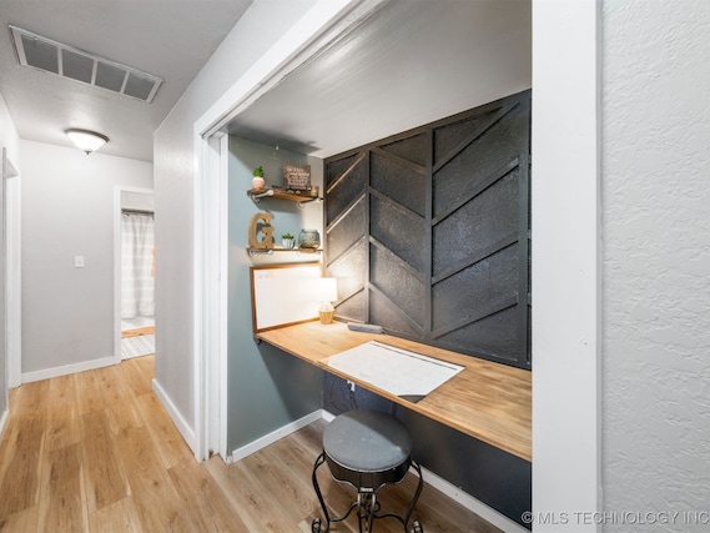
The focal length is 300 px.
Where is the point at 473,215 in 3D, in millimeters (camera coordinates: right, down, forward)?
(607, -263, 1551)

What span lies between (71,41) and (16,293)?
2.53m

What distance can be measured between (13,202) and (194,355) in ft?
8.38

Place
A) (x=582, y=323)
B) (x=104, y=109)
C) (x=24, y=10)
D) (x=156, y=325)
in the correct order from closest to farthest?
(x=582, y=323)
(x=24, y=10)
(x=104, y=109)
(x=156, y=325)

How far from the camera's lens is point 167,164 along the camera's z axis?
2.32 meters

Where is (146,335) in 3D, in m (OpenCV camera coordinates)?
(-3.13, 1.03, 4.45)

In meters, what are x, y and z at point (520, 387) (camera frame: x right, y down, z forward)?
(0.64, 0.47, 1.18)

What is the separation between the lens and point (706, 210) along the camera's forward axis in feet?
1.32

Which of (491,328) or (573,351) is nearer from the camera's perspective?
(573,351)

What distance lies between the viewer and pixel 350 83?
4.53 feet

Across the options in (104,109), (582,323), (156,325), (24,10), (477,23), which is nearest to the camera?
(582,323)

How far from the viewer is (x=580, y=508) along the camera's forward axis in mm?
505

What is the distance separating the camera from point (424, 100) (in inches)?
58.9

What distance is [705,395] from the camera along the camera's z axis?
0.41 metres

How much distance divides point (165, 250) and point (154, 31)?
4.97 ft

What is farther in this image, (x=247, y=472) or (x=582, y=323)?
(x=247, y=472)

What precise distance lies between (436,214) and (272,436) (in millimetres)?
1819

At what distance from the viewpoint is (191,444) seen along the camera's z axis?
6.39 feet

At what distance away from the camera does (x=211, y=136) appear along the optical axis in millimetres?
1765

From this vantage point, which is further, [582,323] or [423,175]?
[423,175]

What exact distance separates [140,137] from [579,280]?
3.50 m

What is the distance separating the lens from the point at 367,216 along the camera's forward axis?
2.06 metres

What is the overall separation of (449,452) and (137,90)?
2.93 meters
